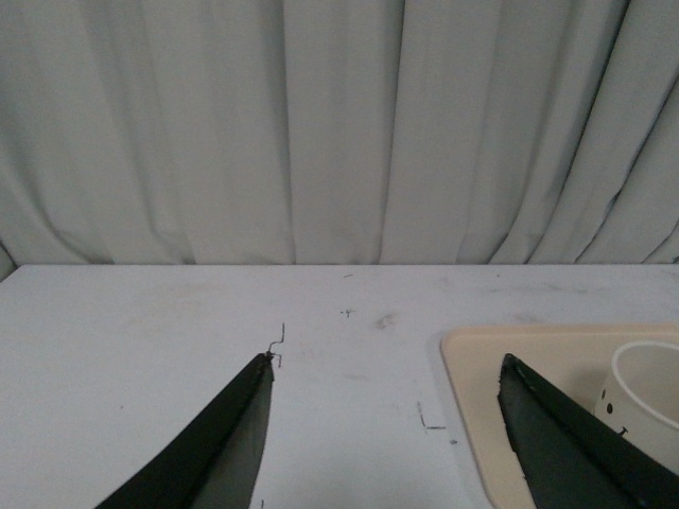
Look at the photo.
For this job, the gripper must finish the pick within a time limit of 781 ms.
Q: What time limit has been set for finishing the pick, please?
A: 781 ms
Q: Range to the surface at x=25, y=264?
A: About 61.4 cm.
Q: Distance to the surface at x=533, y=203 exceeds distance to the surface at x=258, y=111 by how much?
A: About 7.3 cm.
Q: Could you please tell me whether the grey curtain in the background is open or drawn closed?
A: Drawn closed
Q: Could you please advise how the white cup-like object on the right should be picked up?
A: Grip it gently by its side or rim and keep it level while lifting.
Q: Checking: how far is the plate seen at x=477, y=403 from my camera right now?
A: About 40.1 cm.
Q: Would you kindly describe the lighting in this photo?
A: Soft and fairly even
